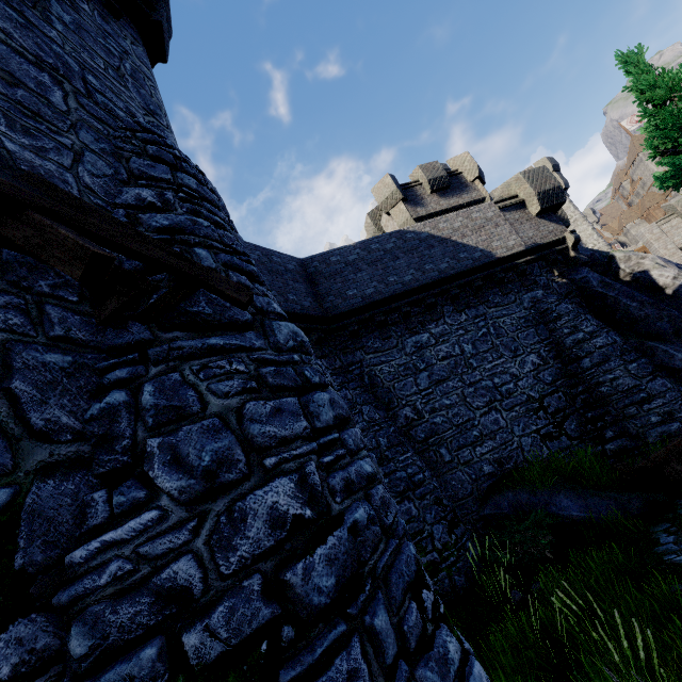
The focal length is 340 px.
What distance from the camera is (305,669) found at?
216cm

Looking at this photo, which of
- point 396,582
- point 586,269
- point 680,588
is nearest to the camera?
point 396,582

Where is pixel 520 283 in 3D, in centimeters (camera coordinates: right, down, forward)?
(685, -217, 1300)

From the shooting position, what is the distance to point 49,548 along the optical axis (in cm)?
206

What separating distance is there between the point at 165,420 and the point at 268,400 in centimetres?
86

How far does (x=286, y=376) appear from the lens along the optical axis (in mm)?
3611

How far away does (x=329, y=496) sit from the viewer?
3049 millimetres

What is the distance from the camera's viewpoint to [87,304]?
3.12 metres

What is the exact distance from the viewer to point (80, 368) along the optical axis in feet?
9.09

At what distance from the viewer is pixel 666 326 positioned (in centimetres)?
1109

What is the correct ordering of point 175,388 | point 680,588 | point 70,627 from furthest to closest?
point 680,588 → point 175,388 → point 70,627

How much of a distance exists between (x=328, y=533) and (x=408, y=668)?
1292 mm

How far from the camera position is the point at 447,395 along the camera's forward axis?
36.4ft

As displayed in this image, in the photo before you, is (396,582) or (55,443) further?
(396,582)

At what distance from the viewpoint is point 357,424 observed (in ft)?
31.8

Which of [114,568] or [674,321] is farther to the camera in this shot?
[674,321]

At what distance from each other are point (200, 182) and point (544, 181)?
44.7 ft

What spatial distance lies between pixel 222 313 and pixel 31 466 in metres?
1.99

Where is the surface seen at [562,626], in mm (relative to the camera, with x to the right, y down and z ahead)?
(3176, 4095, 4898)

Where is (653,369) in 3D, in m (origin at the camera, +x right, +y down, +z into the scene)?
(9.50, 0.86, 10.36)

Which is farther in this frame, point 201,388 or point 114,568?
point 201,388

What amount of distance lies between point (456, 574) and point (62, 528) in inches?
317

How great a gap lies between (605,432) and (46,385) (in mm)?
13384
